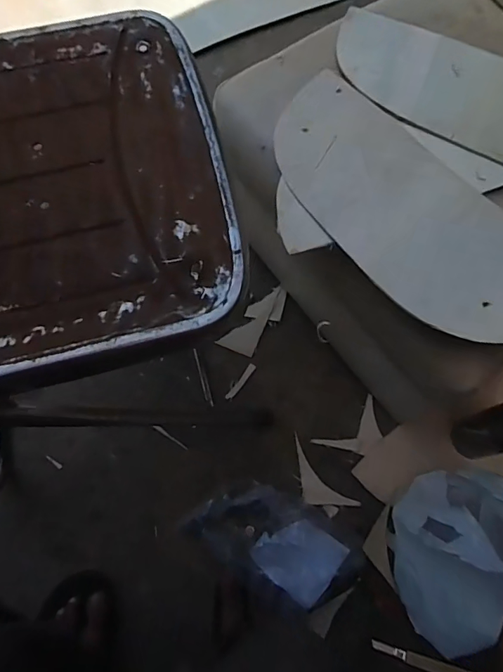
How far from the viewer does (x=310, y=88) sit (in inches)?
22.98

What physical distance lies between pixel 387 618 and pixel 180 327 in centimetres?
56.6

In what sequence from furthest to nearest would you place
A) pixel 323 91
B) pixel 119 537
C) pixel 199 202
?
pixel 119 537 > pixel 323 91 > pixel 199 202

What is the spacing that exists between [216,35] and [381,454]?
962 millimetres

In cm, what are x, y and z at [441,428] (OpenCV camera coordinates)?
(29.9, 14.5, 70.0)

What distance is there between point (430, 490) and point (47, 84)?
0.700 m

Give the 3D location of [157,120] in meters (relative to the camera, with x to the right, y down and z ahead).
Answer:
(-0.089, -0.202, 0.417)

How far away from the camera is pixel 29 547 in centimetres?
67.7

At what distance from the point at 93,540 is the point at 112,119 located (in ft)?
1.928

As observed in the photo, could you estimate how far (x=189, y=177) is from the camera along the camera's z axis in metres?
0.393

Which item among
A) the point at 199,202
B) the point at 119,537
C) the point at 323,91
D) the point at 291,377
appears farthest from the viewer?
the point at 291,377

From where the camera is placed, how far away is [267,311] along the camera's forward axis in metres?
0.798

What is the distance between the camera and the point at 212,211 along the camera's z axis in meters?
0.381

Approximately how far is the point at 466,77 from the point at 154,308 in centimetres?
52.0

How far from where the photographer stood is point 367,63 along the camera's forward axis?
57.7 centimetres

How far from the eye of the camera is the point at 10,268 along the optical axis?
369mm

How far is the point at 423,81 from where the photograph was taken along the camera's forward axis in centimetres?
57.1

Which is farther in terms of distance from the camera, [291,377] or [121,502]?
[291,377]

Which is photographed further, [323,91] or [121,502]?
[121,502]

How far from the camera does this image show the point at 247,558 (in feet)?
2.153

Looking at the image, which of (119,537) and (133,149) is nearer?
(133,149)

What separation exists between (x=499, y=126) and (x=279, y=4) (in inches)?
29.37

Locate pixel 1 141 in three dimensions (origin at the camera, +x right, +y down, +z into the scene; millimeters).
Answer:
(-231, -180, 411)
